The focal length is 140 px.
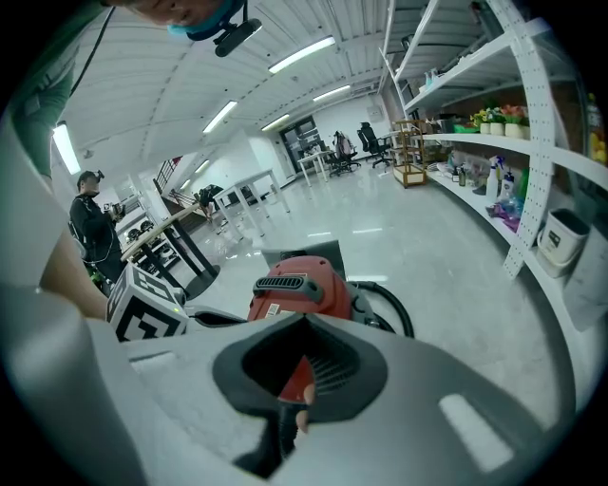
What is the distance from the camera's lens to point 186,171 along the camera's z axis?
182.60 inches

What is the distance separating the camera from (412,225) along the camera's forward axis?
0.93 meters

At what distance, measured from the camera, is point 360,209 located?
1.48m

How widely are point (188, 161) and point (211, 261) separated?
511.7 cm

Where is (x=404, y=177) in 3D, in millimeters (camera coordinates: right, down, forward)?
(1201, -813, 1456)

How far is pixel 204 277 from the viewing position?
1.47 m

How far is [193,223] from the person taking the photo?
5.11m

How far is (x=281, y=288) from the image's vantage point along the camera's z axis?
0.24 metres

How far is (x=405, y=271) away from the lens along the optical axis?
0.66 meters

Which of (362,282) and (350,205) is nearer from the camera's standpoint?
(362,282)

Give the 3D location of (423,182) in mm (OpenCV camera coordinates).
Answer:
(1444, -749, 1392)

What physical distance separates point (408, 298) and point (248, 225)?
2.72 metres

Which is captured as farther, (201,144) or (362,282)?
(201,144)

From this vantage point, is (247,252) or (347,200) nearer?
(247,252)

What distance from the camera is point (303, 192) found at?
11.122 feet

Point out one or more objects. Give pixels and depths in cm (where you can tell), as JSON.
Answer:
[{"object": "shelving", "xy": [530, 146]}, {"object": "vacuum cleaner", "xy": [298, 284], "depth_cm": 23.9}]

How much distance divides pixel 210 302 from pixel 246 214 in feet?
10.21

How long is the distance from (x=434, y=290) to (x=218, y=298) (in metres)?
1.46
